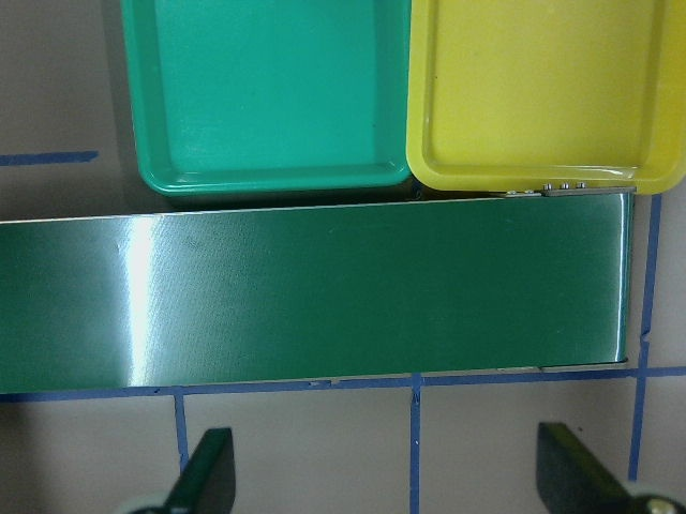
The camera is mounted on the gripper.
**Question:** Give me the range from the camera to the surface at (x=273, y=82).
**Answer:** The surface at (x=273, y=82) sits 18.1 inches from the camera.

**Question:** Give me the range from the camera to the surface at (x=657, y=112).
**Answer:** The surface at (x=657, y=112) sits 18.3 inches from the camera.

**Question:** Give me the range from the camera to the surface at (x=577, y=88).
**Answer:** The surface at (x=577, y=88) sits 18.4 inches from the camera.

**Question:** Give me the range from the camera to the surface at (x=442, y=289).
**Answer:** The surface at (x=442, y=289) sits 16.7 inches from the camera.

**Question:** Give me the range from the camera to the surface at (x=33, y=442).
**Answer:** The surface at (x=33, y=442) sits 20.4 inches from the camera.

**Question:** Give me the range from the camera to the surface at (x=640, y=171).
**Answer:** The surface at (x=640, y=171) sits 18.6 inches from the camera.

